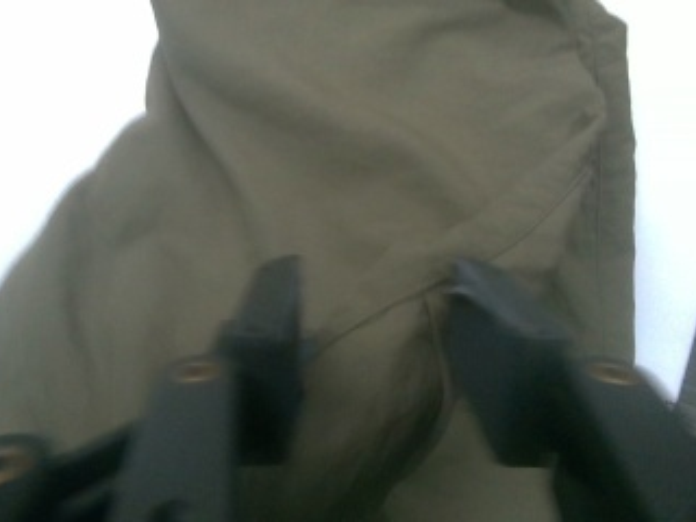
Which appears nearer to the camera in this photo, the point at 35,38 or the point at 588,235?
the point at 588,235

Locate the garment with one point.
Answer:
(362, 140)

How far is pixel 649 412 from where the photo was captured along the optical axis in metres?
0.061

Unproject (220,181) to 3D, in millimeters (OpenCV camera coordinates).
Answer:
(-57, -36, 210)

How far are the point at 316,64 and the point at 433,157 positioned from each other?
0.219 feet

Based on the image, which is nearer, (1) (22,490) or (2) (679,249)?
(1) (22,490)

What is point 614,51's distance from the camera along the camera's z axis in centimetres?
22.5

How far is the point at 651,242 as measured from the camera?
241mm

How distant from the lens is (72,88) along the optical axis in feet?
0.885

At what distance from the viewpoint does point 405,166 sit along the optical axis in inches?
7.64

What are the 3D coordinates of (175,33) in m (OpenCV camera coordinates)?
(-0.078, -0.103, 0.210)

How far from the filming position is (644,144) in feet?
0.818

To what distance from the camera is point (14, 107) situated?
10.62 inches

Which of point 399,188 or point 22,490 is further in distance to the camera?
point 399,188

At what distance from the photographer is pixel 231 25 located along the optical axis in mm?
210

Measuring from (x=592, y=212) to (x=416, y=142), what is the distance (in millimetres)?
86

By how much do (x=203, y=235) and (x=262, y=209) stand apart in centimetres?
3.0

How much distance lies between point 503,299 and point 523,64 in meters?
0.165
